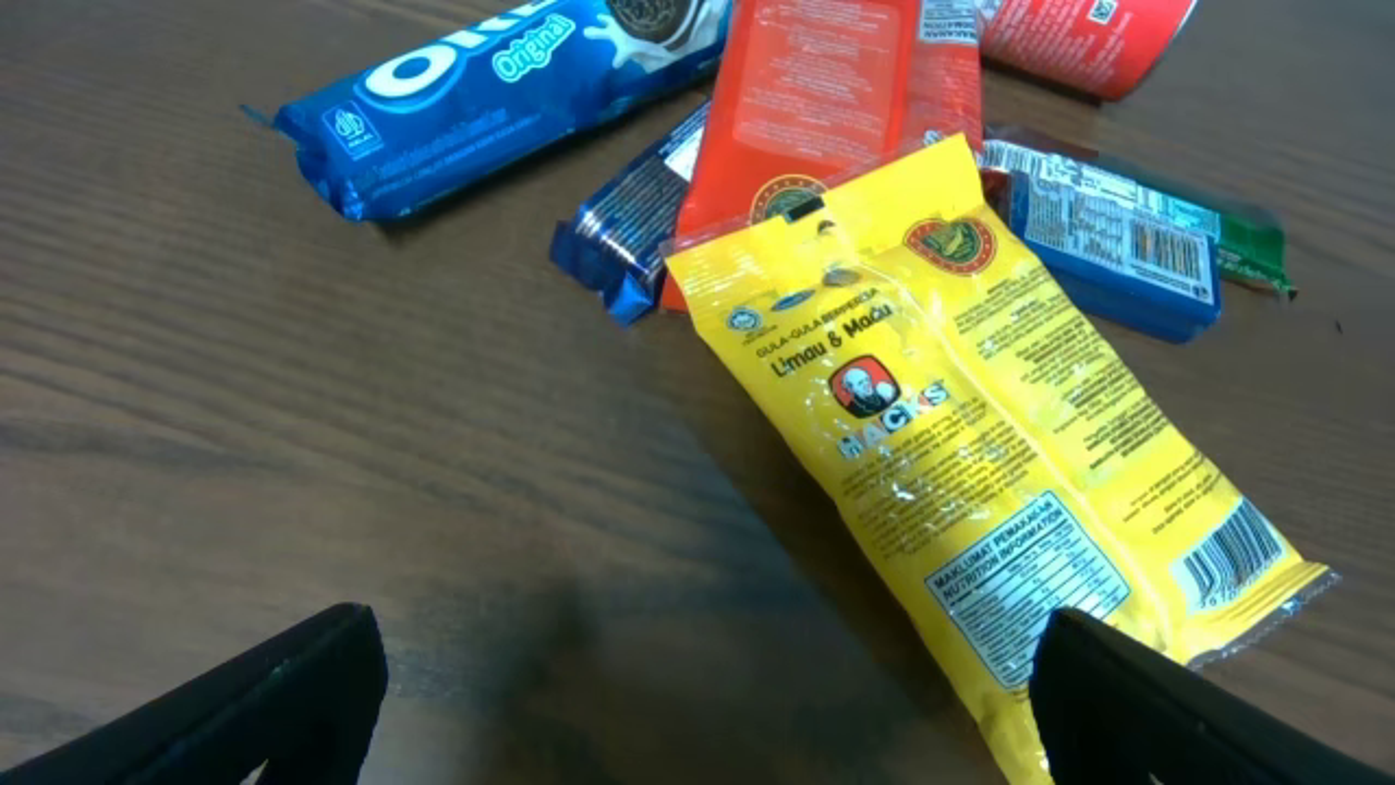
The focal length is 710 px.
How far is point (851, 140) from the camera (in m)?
0.22
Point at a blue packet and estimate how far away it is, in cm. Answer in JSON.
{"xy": [415, 127], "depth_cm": 20.4}
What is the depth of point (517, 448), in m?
0.20
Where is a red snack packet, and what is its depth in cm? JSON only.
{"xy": [851, 73], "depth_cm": 23.0}
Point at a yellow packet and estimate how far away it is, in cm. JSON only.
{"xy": [1029, 498], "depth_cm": 17.7}
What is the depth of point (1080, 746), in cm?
8.4
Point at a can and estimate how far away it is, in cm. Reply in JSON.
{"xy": [1093, 44], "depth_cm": 27.4}
